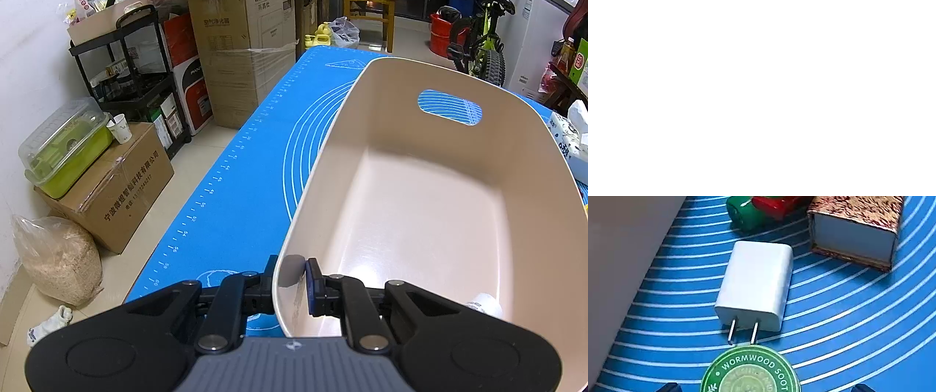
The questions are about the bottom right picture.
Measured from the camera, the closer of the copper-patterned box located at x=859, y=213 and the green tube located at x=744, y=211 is the copper-patterned box.
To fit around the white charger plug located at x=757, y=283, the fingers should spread 0.036 m.
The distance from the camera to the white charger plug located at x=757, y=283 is 0.172 m.
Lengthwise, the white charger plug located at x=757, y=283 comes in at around 0.051 m.
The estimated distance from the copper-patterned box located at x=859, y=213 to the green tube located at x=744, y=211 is 0.074 m.
